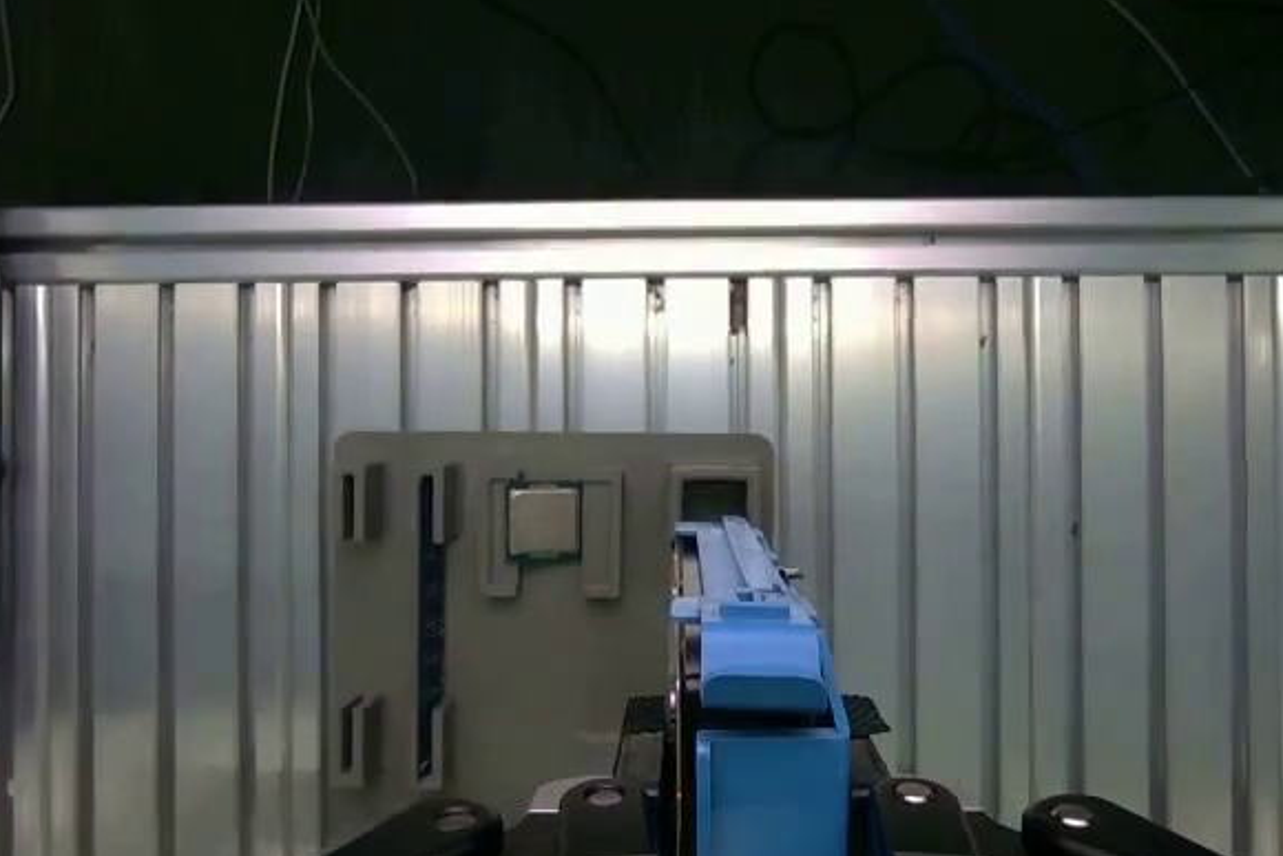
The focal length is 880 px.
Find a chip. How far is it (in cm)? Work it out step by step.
Location: (538, 516)
Edge pixels: (544, 485), (544, 560)
Span in the image = 560 − 485 = 75 px
Actual span ≈ 3.5 cm
Distance from the camera = focal length × actual span / span in the image = 880 × 3.5 / 75 = 41.1 cm
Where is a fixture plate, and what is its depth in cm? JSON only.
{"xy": [547, 611], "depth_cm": 41.3}
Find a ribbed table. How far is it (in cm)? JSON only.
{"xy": [1091, 520], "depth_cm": 42.1}
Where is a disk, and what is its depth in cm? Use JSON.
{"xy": [759, 742], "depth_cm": 12.1}
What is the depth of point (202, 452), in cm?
42.5
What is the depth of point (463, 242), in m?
0.430
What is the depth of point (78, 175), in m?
1.293
